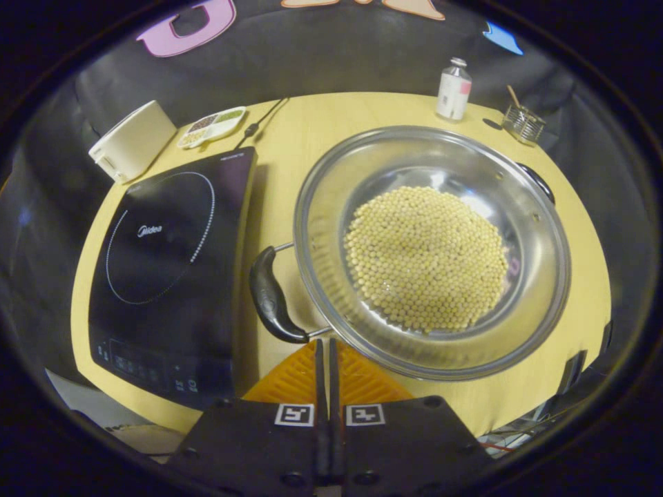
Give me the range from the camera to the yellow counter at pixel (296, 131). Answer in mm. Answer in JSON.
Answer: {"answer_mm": 359}
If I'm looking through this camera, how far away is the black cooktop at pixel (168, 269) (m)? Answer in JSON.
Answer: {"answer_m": 0.181}
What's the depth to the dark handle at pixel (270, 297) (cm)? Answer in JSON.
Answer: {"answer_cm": 15.2}
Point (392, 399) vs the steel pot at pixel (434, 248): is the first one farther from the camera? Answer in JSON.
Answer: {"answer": false}
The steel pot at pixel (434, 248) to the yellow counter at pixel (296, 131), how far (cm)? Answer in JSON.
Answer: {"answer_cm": 33.5}
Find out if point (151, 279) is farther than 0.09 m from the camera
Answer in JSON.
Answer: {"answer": true}
